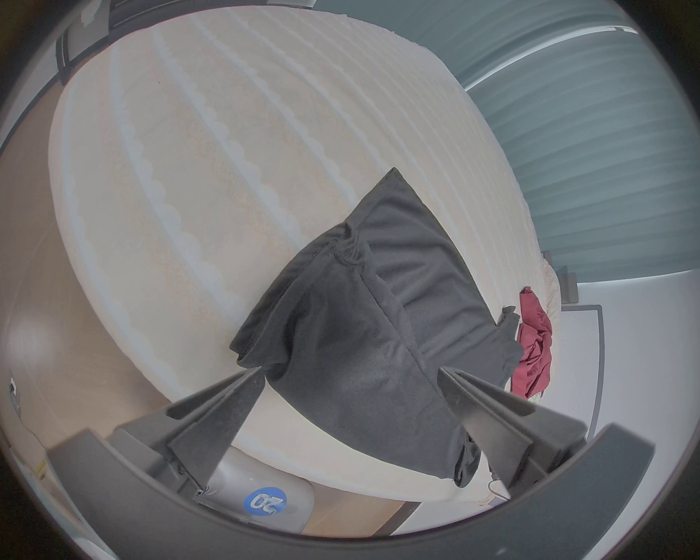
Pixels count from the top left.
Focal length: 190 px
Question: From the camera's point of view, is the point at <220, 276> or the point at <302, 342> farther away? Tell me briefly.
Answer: My answer is the point at <302, 342>.

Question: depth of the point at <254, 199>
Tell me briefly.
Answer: 14.2 centimetres, roughly.

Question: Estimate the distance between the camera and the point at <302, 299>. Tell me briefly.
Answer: Estimated at 15.2 centimetres.

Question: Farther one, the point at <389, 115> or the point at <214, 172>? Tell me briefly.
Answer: I think the point at <389, 115>.

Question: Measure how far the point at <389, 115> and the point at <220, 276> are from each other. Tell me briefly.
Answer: I'd say 33.4 centimetres.

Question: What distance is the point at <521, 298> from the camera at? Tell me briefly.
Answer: Roughly 49.2 centimetres from the viewpoint.

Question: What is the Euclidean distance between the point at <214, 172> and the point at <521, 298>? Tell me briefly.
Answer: roughly 79.0 centimetres

